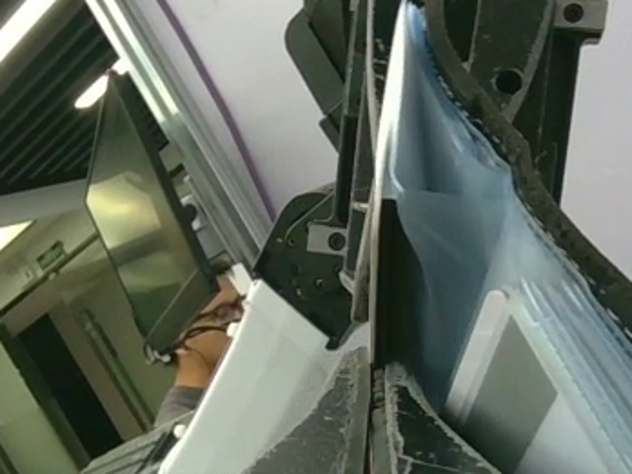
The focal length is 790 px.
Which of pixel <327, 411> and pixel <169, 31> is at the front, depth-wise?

pixel <327, 411>

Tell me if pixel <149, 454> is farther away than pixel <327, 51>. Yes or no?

yes

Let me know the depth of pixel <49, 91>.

155.9 inches

